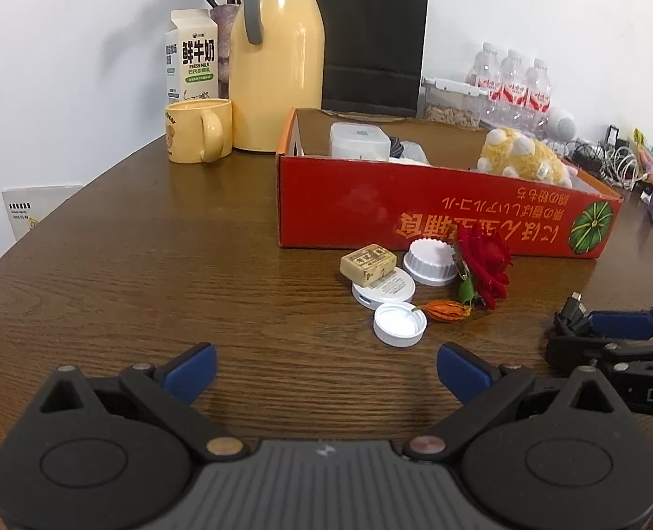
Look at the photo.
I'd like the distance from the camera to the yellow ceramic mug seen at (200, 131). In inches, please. 15.7 in
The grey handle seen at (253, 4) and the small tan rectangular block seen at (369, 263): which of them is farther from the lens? the grey handle
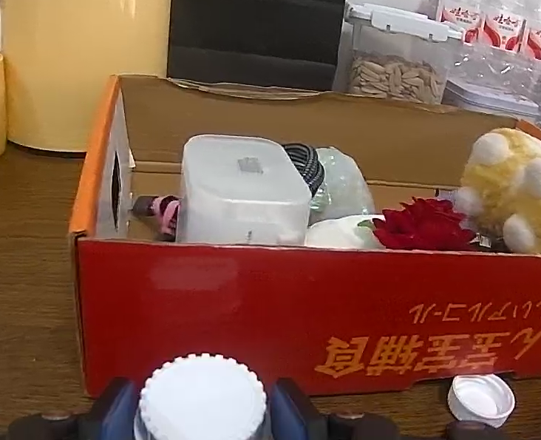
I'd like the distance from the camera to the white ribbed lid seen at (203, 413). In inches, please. 5.6 in
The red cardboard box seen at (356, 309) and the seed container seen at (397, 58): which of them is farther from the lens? the seed container
